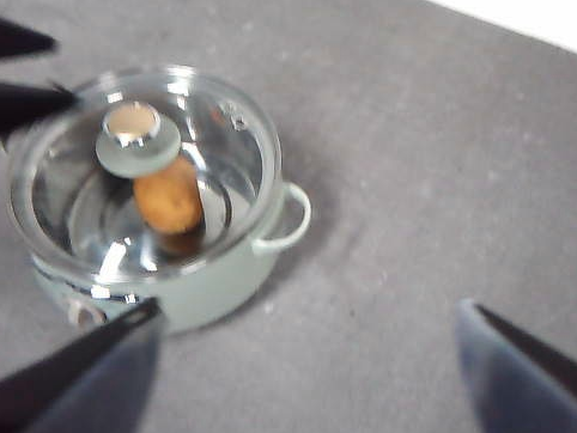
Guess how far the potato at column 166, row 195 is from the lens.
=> roughly 51.2 centimeters
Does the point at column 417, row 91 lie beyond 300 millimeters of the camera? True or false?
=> true
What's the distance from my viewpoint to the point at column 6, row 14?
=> roughly 79.9 centimeters
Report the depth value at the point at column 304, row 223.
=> roughly 47.3 centimeters
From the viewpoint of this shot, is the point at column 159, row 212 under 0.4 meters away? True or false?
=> false
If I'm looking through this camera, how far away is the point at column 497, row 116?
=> roughly 69.6 centimeters
